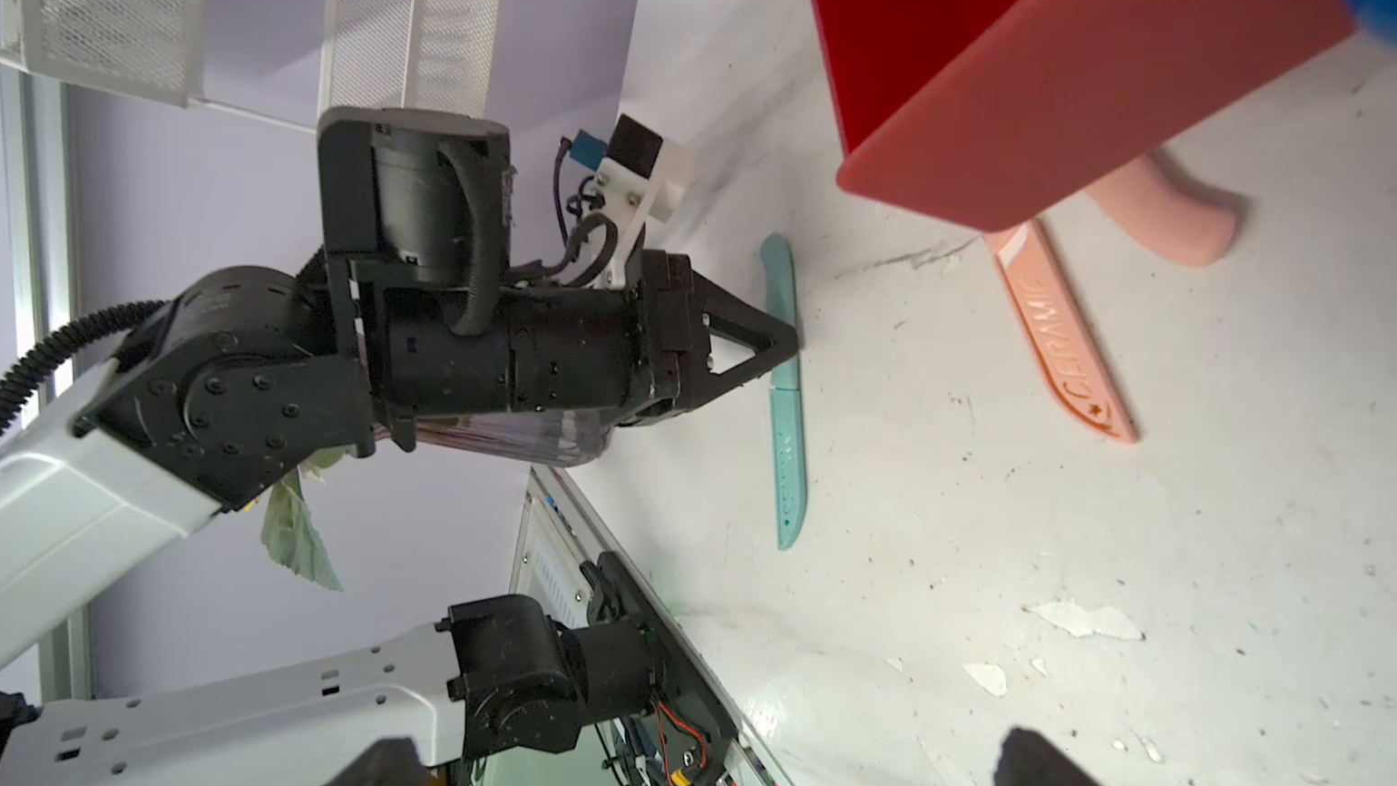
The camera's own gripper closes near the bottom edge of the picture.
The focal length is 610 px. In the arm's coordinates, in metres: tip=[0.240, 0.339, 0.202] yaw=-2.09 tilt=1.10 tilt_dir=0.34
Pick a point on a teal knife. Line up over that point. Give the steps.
Teal knife: at (784, 415)
Where the gripper would land: (1177, 646)
Error right in the picture ≈ -0.179 m
Error up in the picture ≈ 0.094 m
Picture right, in the arm's axes = (cos(yaw), sin(yaw)) = (cos(-2.09), sin(-2.09)) = (-0.496, -0.868)
Picture up, in the arm's axes = (-sin(yaw), cos(yaw)) = (0.868, -0.496)
Move = error right × picture right + error up × picture up = -0.179 × (-0.496, -0.868) + 0.094 × (0.868, -0.496) = (0.170, 0.109) m
Goal = tip + move = (0.240, 0.339) + (0.170, 0.109) = (0.410, 0.448) m
Length of the move = √(0.170² + 0.109²) = 0.202 m
Lined up before the move (within 0.02 m)? 0.202 ≥ 0.02, so no
